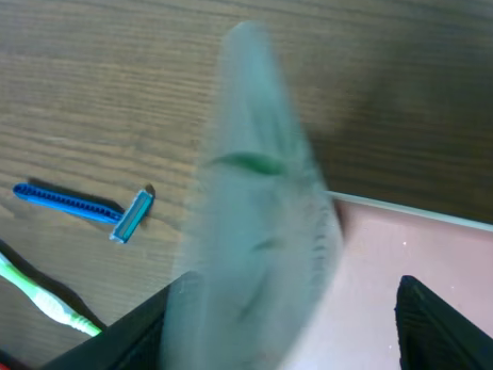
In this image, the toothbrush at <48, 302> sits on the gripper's left.
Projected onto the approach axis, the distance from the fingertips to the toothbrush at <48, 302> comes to 4.7 inches.
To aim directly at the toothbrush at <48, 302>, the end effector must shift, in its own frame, down.
